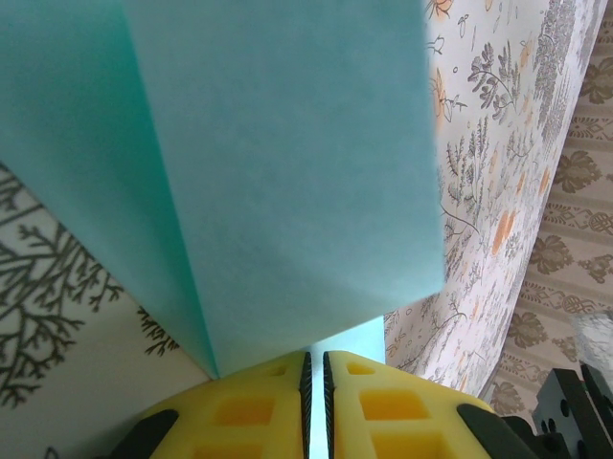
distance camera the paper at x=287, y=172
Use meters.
0.068
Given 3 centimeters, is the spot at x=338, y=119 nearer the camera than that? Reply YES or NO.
NO.
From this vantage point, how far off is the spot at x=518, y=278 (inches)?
21.2
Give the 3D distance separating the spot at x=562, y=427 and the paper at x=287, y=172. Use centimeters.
16.0
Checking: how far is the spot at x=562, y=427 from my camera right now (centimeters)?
14.8
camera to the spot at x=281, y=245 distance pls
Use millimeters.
72
